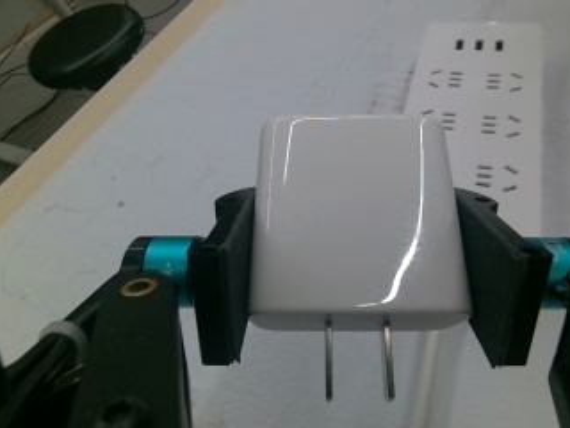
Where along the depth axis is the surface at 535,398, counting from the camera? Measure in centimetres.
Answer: 17.6 cm
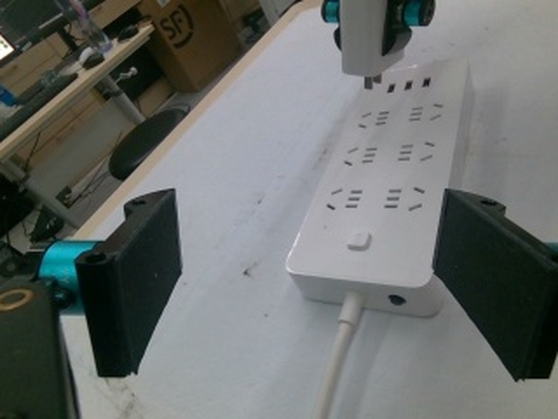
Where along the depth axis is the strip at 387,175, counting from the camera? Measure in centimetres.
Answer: 24.8 cm
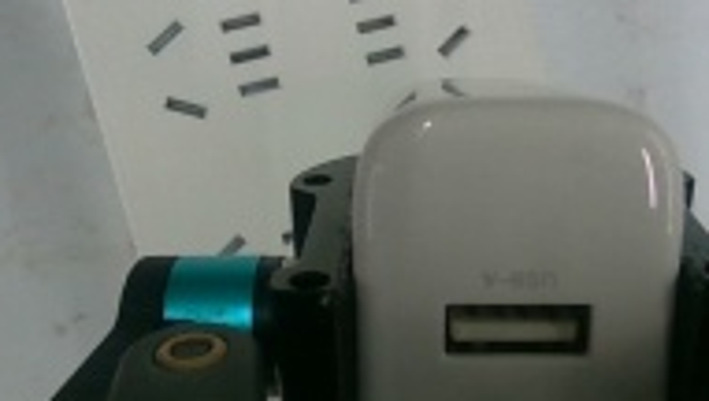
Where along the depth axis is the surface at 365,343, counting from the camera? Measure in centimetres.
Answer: 8.0 cm
